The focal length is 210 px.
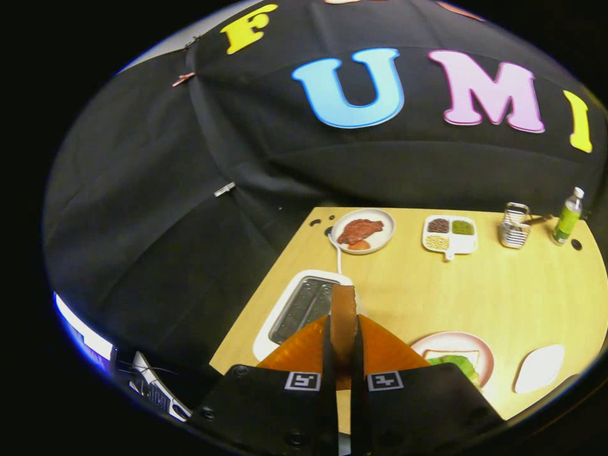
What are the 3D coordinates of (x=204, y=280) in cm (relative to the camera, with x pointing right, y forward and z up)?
(-44.6, 80.8, -24.8)

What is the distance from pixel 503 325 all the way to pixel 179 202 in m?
1.105

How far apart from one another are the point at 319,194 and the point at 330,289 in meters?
0.593

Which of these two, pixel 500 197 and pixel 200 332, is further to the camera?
pixel 200 332

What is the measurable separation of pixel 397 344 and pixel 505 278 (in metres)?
0.468

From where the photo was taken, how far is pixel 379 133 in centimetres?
53.3

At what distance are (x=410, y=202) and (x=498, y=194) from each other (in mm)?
329

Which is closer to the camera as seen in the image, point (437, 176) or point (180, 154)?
point (437, 176)

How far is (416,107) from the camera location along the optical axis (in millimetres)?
415

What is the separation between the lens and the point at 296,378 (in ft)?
0.208

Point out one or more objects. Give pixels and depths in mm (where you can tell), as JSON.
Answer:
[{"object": "wooden counter", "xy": [506, 297], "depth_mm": 265}, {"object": "metal rack", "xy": [515, 225], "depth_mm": 322}, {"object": "white tray", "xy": [539, 368]}, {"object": "divided dish", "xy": [449, 235], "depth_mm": 462}, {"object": "pink plate", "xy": [484, 355], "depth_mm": 192}, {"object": "white toaster", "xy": [300, 305], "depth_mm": 313}]

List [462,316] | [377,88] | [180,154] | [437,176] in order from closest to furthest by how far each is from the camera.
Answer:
[462,316], [377,88], [437,176], [180,154]

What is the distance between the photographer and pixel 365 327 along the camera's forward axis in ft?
0.376

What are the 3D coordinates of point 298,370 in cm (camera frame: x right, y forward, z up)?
(-0.7, 7.4, -7.4)

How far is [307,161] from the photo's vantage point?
0.739 metres

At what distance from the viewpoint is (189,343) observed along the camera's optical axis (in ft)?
2.243

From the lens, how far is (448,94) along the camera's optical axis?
0.333m

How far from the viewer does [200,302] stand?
2.547 ft
